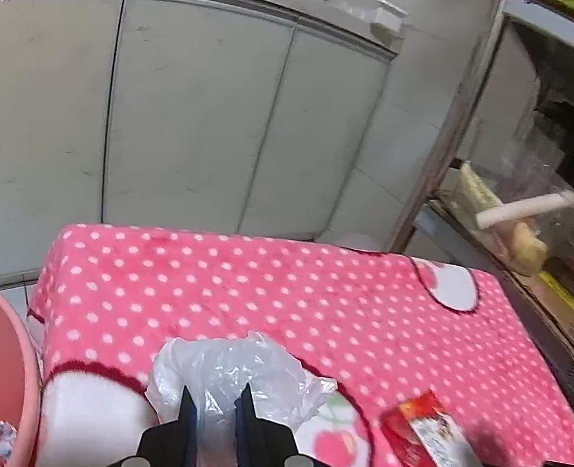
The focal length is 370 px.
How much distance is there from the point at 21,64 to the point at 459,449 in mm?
787

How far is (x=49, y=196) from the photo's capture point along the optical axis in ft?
2.17

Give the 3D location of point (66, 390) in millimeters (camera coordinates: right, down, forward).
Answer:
(-116, 80, 157)

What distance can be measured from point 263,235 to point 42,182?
67.4 cm

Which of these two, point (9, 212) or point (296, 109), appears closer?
point (9, 212)

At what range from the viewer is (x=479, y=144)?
50.1cm

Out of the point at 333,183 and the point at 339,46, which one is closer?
the point at 339,46

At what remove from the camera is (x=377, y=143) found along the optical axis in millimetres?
1109

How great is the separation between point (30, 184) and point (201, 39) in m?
0.46

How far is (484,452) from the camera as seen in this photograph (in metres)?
0.23

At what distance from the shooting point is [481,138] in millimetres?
491

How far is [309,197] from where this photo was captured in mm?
1166

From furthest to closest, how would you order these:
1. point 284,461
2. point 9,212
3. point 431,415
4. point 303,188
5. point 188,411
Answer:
point 303,188 > point 9,212 > point 431,415 > point 188,411 > point 284,461

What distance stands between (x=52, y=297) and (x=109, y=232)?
2.93 inches

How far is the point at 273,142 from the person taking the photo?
953 millimetres

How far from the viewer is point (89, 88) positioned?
0.60 metres

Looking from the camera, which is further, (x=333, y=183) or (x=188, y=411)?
(x=333, y=183)

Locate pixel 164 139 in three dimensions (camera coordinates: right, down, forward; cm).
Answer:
(-25.8, -21.5, 76.7)

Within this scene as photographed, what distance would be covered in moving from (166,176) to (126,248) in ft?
1.96

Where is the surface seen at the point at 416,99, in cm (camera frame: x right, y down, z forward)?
(38.3, -39.8, 98.1)

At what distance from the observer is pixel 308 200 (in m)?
1.17

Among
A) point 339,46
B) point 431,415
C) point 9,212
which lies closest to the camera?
point 431,415

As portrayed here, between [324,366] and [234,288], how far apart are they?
0.09 metres
